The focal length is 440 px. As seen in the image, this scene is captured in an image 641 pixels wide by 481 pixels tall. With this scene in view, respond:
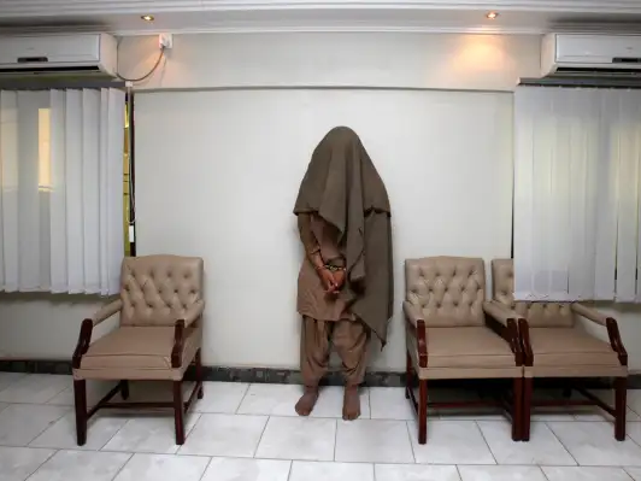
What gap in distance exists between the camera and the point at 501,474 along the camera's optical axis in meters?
2.11

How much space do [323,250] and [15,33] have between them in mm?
2632

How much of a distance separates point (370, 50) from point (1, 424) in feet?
10.7

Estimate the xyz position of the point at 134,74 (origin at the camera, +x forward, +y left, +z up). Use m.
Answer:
(3.10, 1.30, 1.16)

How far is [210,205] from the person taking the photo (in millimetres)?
3140

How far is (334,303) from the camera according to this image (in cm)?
269

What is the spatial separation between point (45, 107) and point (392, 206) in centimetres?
250

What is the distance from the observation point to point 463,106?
300 centimetres

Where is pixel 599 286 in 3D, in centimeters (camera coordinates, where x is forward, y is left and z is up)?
(289, -187, -31)

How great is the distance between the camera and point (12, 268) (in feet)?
10.4

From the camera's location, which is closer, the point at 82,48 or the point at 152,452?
the point at 152,452

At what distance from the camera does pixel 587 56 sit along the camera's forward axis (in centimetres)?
270

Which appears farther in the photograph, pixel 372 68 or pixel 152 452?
pixel 372 68

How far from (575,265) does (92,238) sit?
3.29m

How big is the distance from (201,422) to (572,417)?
88.9 inches

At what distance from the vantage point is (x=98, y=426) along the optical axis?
103 inches

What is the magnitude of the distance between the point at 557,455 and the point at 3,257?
3.75 metres

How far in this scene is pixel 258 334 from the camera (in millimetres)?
3176

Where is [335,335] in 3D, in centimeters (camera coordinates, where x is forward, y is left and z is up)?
(275, -10, -60)

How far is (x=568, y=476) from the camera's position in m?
2.09

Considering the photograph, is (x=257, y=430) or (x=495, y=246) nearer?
(x=257, y=430)
